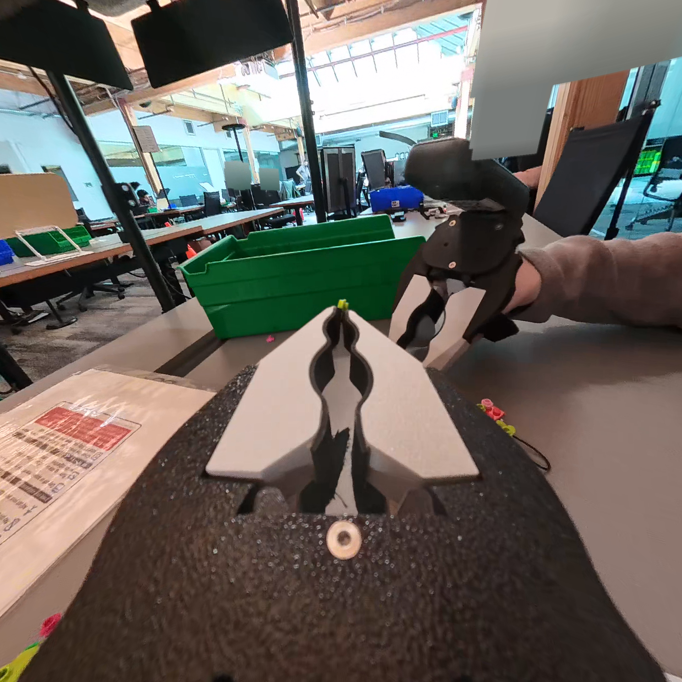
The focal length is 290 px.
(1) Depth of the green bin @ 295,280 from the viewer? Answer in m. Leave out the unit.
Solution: 0.338
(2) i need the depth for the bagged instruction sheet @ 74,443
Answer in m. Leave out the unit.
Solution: 0.241
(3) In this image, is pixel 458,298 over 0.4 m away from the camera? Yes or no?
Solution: no
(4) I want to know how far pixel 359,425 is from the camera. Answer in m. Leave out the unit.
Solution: 0.075
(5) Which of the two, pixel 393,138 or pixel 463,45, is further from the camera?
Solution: pixel 463,45
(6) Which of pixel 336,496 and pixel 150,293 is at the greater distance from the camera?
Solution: pixel 150,293
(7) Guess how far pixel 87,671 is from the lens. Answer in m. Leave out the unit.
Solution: 0.037
